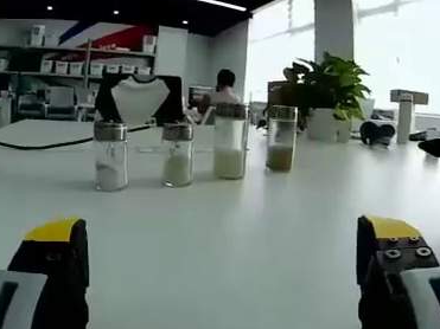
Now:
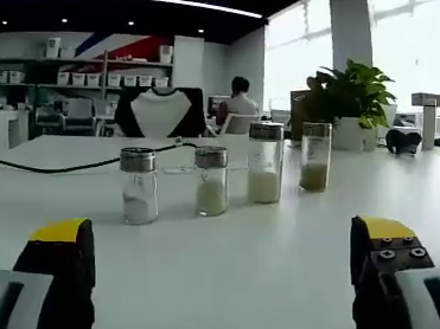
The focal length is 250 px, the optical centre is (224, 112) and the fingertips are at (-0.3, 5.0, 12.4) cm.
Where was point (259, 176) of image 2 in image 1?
[225, 154]
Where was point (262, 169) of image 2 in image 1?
[229, 148]
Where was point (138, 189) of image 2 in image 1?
[109, 158]
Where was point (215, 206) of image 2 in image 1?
[180, 178]
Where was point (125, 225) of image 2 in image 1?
[96, 191]
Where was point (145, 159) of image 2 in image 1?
[116, 129]
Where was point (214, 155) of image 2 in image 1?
[180, 128]
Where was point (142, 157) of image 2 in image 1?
[114, 127]
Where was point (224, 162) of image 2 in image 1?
[190, 135]
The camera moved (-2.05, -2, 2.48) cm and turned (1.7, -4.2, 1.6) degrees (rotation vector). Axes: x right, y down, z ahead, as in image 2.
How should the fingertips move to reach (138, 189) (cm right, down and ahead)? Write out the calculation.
Same point in image 1: (109, 158)
Lens distortion: too large to triangulate
Depth by eye: about 26.4 cm
Right of the camera: about -9.8 cm
Down from the camera: about 8.8 cm
From the fingertips = (right, down, depth) - fingertips = (-9.8, 8.8, 26.4) - (-0.3, 5.0, 12.4) = (-9.5, 3.8, 14.0) cm
Is that point where the fingertips would close? no
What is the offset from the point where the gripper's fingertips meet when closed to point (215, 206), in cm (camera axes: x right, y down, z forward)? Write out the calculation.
Same point in image 1: (180, 178)
Lens distortion: too large to triangulate
Depth by eye: about 30.9 cm
Right of the camera: about -1.2 cm
Down from the camera: about 12.2 cm
From the fingertips = (right, down, depth) - fingertips = (-1.2, 12.2, 30.9) - (-0.3, 5.0, 12.4) = (-0.9, 7.2, 18.5) cm
Is that point where the fingertips would close? no
